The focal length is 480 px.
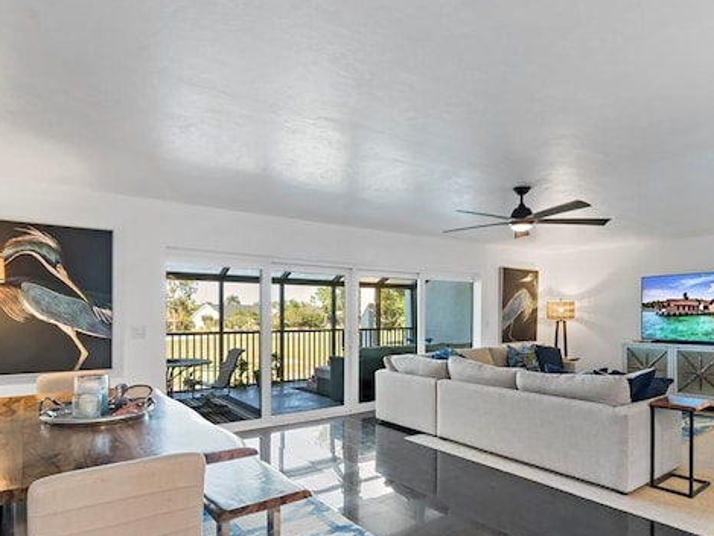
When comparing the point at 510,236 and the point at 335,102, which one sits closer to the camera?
the point at 335,102

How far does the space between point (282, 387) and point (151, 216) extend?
246cm

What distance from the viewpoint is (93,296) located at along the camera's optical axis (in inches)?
175

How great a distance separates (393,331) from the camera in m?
6.83

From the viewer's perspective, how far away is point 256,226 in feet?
18.0

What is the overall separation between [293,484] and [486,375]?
2.57 m

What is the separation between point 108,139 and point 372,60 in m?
1.95

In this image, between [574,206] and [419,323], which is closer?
[574,206]

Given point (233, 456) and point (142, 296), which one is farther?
point (142, 296)

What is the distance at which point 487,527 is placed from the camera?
2.90 m

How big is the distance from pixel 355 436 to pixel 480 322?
3.43 meters

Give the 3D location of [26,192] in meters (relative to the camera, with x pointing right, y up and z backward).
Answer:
(-2.82, 0.64, -4.18)

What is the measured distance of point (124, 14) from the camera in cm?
179

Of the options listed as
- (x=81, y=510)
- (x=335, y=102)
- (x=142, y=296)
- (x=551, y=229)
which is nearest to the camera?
(x=81, y=510)

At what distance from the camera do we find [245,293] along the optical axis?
18.0ft

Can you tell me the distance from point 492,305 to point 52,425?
6.64m

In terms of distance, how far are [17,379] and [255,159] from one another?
279 centimetres

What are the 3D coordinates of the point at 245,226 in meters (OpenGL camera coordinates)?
(-1.24, 0.46, -5.42)

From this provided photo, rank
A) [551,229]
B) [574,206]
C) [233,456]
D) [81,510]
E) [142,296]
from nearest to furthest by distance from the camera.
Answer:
1. [81,510]
2. [233,456]
3. [574,206]
4. [142,296]
5. [551,229]

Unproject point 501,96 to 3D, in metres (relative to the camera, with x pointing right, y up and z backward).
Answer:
(0.73, 0.86, -2.41)

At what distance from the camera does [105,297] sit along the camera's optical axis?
4.50 meters

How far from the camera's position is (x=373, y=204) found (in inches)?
193

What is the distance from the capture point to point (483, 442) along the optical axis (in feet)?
14.3
